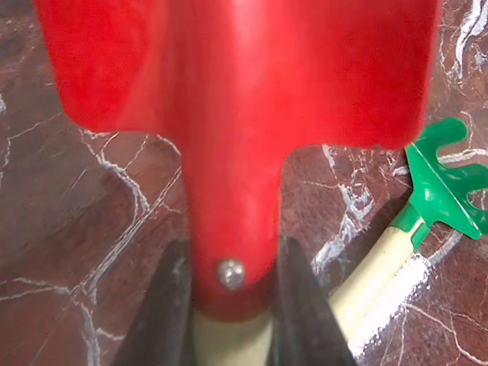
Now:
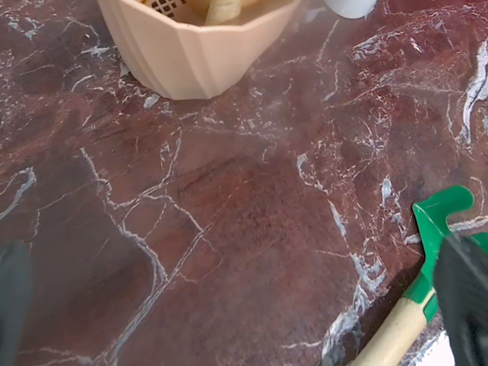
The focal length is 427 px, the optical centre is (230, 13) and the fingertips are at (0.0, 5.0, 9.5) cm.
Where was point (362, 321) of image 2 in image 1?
[348, 249]
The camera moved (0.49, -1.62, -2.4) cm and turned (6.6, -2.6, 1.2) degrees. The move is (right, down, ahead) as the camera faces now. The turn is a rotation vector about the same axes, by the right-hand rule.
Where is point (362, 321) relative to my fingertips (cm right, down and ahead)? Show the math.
Match in image 1: (348, 249)
Lens distortion: small
With the camera's turn undone = (348, 249) rotated by (-6.6, 2.6, -1.2) degrees = (385, 319)
Disparity in x = 385 - 362 = 23 px
Pixels from centre = 385 - 230 = 155 px
Depth = (focal length * move right - pixels from centre * move ahead) / disparity = (427 * 0.49 - 155 * (-2.4)) / 23 = (209.23 - (-372)) / 23 = 581.23 / 23 = 25.3 cm
Right of the camera ≈ 7.8 cm
Down from the camera ≈ 17.1 cm
Offset = (right, down, depth) - fingertips = (7.8, 17.1, 25.3) - (0.0, 5.0, 9.5) = (7.8, 12.1, 15.8) cm
Between the fingers? no
